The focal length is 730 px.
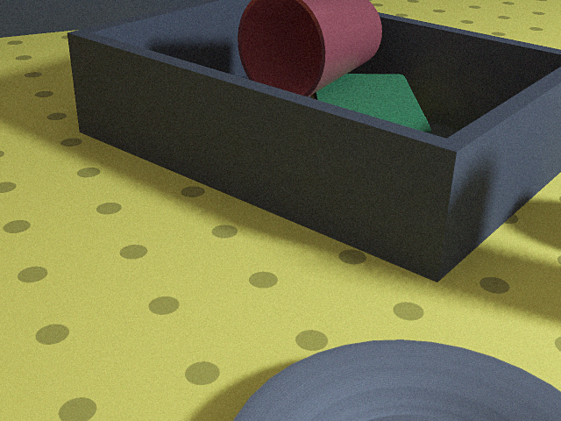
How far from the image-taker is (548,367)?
32.7 centimetres

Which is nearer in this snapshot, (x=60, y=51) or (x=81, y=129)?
(x=81, y=129)

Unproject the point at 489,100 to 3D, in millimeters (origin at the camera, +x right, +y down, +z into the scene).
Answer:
(152, -80, 533)

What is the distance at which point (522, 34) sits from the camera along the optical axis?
80.5 centimetres

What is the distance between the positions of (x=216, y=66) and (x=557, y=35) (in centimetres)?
40.8

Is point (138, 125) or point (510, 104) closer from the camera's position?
point (510, 104)

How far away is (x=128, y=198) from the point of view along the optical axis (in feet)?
1.50

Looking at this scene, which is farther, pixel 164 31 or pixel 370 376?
pixel 164 31

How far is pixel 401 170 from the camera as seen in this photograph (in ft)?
1.22

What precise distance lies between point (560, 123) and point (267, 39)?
21.0 cm

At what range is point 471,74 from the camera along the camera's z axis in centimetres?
53.4

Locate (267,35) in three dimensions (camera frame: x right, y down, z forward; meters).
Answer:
(-0.009, -0.126, 0.529)

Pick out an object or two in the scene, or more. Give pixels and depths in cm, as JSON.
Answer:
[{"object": "cup", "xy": [294, 41], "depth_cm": 54.9}]

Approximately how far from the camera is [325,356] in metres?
0.31

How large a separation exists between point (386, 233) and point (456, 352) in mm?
97

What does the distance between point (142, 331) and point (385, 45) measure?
328mm

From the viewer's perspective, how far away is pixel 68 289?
0.37 meters

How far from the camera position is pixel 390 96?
511 mm
